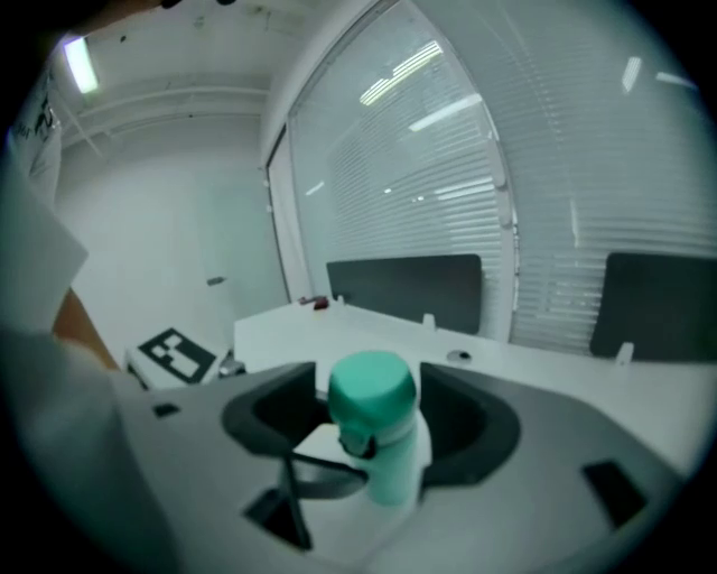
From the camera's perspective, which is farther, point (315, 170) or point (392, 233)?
point (315, 170)

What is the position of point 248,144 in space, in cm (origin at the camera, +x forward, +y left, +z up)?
(167.5, 156.9, 192.9)

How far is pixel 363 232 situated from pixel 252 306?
182.2cm

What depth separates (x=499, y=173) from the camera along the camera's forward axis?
0.979 feet

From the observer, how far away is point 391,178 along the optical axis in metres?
0.568

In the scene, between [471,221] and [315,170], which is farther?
[315,170]

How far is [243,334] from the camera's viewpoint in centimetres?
72.3

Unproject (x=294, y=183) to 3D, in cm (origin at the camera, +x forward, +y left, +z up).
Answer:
(119.3, 54.2, 80.6)

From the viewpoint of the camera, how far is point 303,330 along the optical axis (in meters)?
0.704

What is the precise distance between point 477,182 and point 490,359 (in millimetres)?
469

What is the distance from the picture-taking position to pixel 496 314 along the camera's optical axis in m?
0.403

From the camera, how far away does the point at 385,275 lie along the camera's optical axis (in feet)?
2.119

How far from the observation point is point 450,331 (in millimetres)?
497

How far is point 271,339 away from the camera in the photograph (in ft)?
2.141

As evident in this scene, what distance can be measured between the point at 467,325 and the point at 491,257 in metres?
0.208

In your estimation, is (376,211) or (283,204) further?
(283,204)

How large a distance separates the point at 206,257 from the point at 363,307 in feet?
6.469

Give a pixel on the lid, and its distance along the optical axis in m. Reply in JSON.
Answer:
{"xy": [371, 392], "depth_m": 0.079}
